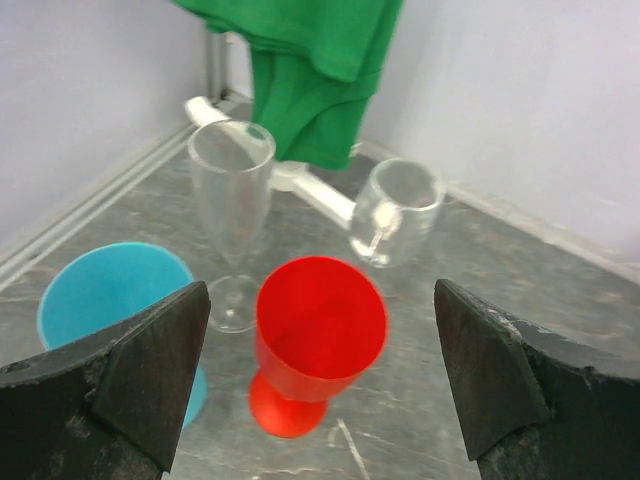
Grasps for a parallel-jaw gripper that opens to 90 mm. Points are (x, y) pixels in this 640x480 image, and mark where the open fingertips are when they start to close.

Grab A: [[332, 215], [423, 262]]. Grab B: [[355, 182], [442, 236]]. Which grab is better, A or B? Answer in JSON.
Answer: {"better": "B", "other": "slips"}

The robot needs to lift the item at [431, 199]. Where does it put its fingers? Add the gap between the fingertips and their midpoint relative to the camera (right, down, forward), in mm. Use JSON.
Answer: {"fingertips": [[349, 188], [443, 230]], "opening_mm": 86, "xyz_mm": [58, -26, 328]}

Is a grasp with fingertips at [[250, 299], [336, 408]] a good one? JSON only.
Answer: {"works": true}

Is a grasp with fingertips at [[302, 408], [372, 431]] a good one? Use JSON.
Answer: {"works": false, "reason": "finger_hits_object"}

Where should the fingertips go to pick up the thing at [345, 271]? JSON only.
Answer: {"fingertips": [[252, 300], [346, 401]]}

